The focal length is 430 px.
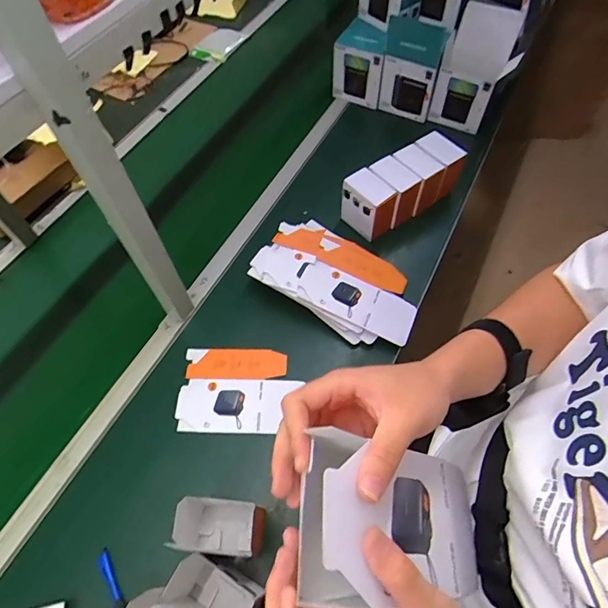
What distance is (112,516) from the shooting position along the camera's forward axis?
2.177 ft

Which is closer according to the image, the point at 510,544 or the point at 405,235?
the point at 510,544

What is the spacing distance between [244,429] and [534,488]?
0.499 m

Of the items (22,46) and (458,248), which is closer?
(22,46)

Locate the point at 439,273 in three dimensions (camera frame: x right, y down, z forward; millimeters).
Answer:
(549, -122, 1724)

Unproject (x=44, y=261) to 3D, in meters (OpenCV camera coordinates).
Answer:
(-0.593, -0.098, 0.972)

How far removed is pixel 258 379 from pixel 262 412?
65 mm

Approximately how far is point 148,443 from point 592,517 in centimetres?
63.6

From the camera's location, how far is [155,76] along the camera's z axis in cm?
124.8

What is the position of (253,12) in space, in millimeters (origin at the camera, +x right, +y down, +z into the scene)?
(-177, -1020, 1487)

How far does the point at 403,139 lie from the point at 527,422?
987 mm

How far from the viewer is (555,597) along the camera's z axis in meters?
0.299

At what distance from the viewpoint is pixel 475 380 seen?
37.3 cm

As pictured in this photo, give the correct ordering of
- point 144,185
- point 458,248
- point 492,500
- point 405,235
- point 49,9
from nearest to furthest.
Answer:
point 492,500 < point 49,9 < point 405,235 < point 458,248 < point 144,185

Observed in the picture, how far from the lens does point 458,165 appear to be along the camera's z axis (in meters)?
0.889

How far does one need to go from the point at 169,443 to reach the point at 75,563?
20.3 centimetres

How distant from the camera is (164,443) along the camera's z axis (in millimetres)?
725

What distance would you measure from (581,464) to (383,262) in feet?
1.911

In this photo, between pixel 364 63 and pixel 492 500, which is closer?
pixel 492 500

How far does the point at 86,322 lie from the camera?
2.520ft

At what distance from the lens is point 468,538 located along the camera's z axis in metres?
0.382

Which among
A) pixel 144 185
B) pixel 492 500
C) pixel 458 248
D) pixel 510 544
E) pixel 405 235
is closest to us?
pixel 510 544

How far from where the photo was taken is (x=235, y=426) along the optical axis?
2.402 ft
